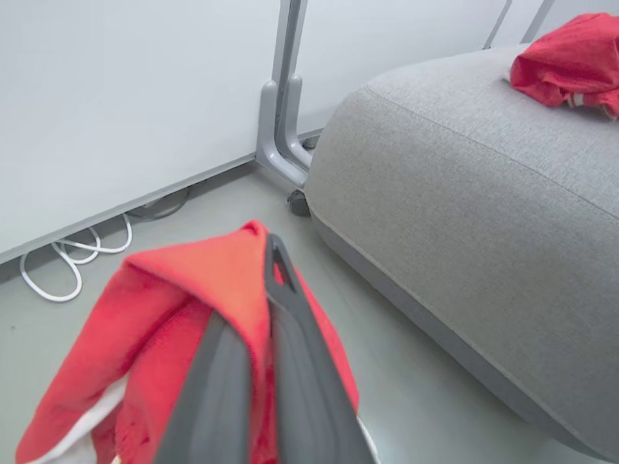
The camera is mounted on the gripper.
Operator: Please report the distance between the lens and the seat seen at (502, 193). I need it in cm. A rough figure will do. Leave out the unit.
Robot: 35
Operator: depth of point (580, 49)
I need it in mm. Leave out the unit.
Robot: 353
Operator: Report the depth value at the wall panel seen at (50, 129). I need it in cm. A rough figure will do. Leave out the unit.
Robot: 37
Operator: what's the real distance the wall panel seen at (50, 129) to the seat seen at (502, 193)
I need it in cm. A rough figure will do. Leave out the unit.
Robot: 55
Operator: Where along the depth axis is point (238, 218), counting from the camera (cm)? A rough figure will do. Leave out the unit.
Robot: 68
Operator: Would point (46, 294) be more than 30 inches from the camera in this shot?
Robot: no
